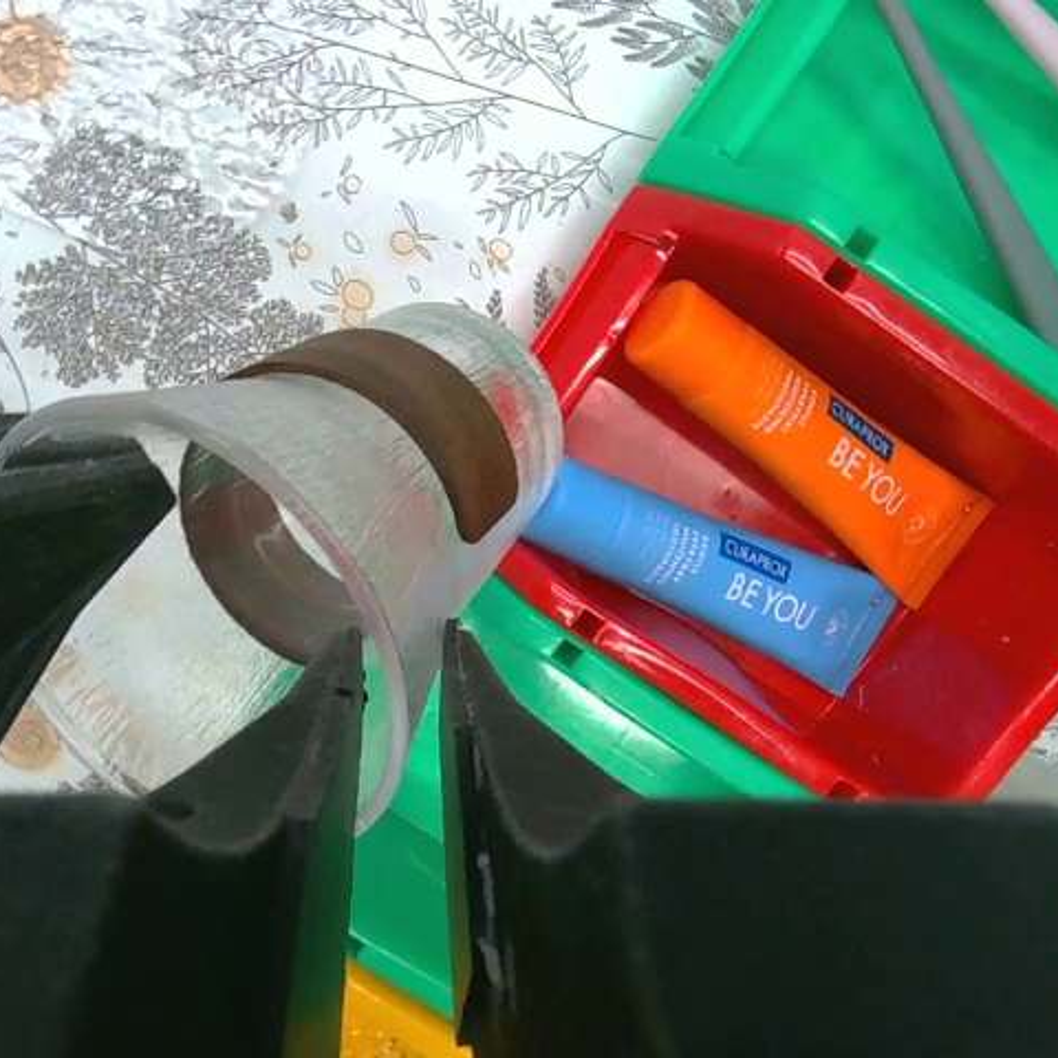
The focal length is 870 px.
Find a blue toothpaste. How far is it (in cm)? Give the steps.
Location: (814, 611)
Endpoints: (687, 614), (731, 526)
Span in pixels = sqrt((731 - 687)^2 + (614 - 526)^2) = 98 px
Real span ≈ 3.1 cm
Depth = focal length * real span / span in pixels = 870 * 3.1 / 98 = 27.5 cm
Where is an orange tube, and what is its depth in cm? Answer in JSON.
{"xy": [902, 512], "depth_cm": 28.5}
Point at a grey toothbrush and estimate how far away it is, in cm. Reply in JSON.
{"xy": [1043, 298], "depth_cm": 27.2}
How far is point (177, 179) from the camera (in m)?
0.30
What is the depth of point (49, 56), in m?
0.30
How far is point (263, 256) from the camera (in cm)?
30.5
